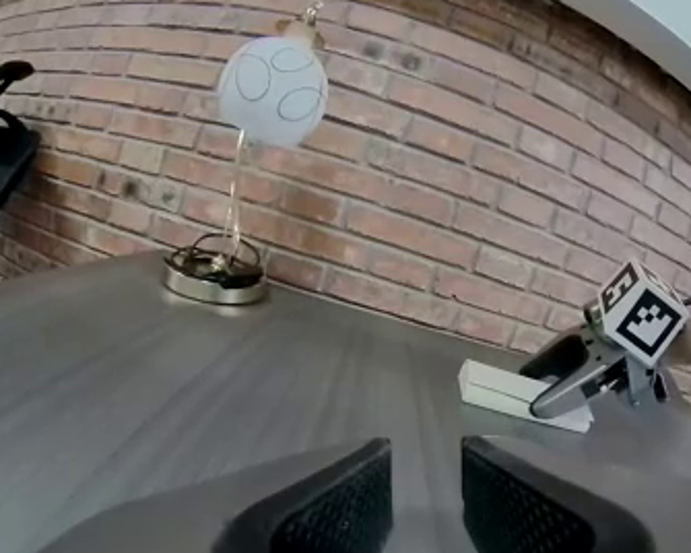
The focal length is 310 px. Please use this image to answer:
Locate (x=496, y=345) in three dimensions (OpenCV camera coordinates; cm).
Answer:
(28.1, 13.3, 53.1)

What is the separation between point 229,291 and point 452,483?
1.098 feet

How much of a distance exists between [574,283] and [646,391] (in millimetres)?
329

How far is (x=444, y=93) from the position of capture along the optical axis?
471mm

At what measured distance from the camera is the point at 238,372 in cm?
27.8

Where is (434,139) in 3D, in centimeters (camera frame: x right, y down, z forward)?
(14.1, -23.5, 48.7)

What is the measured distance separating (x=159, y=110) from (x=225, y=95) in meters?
0.343

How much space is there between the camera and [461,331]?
1.756ft

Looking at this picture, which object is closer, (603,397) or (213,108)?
(603,397)

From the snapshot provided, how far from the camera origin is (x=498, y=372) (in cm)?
30.4

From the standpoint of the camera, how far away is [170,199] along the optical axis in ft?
1.891

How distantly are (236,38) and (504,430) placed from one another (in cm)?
74.3

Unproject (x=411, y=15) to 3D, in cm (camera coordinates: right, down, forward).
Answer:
(9.0, -46.6, 45.4)

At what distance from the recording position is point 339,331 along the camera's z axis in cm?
43.2

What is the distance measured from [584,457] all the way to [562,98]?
1.913ft

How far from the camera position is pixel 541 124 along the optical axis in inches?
17.68

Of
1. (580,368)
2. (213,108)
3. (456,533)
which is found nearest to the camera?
(456,533)

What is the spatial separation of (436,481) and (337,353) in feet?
0.642

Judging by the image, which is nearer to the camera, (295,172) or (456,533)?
(456,533)

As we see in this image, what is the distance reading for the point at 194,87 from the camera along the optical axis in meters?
0.535

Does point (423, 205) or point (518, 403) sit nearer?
point (518, 403)

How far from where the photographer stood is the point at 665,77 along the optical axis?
370mm

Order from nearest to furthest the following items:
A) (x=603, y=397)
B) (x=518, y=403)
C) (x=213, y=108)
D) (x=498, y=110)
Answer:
(x=518, y=403)
(x=603, y=397)
(x=498, y=110)
(x=213, y=108)
